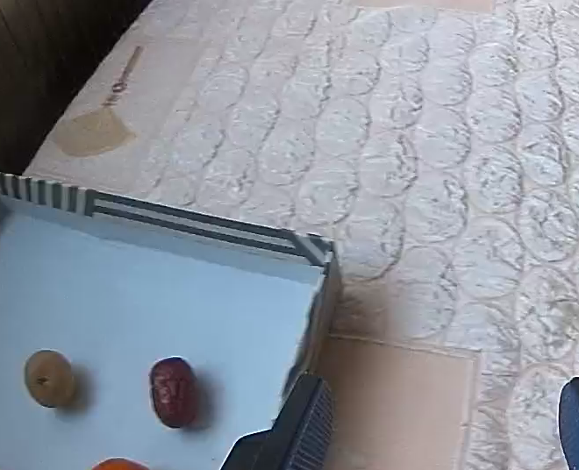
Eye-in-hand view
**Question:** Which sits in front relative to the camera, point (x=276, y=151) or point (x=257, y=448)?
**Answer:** point (x=257, y=448)

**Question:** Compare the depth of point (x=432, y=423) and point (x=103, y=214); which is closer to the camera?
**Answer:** point (x=432, y=423)

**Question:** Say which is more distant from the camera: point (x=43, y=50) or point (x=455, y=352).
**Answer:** point (x=43, y=50)

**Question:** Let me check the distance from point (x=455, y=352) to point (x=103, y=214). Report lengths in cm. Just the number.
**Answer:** 17.5

